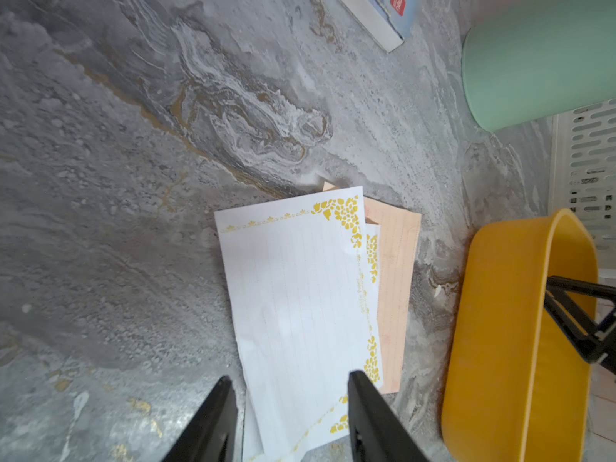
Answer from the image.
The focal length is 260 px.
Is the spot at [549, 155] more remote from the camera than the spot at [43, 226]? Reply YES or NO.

YES

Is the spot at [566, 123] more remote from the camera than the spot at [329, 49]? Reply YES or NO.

YES

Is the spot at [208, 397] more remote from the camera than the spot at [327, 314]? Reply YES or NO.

NO

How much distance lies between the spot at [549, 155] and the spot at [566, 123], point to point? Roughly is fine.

The spot at [549, 155] and the spot at [566, 123] are 5 cm apart.

